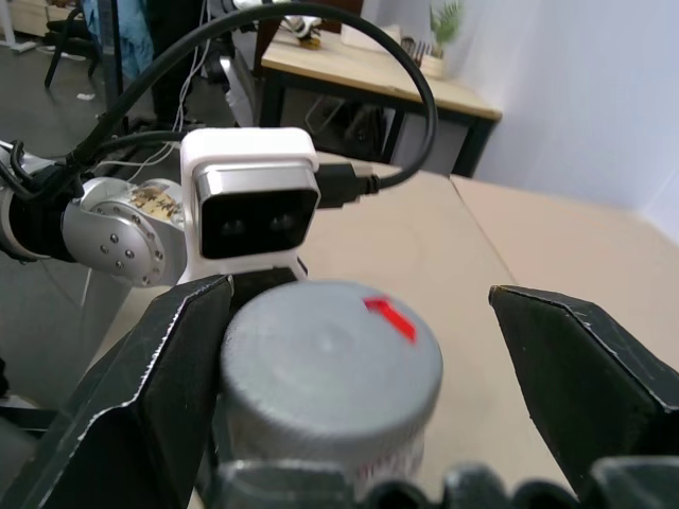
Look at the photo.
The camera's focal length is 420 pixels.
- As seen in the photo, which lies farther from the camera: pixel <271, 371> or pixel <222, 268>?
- pixel <222, 268>
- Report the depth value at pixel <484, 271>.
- 47 cm
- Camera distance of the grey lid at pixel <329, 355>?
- 9 cm
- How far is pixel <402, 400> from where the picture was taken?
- 8 cm
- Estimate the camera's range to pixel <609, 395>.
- 6 cm
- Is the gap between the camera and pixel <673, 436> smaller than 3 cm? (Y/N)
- N
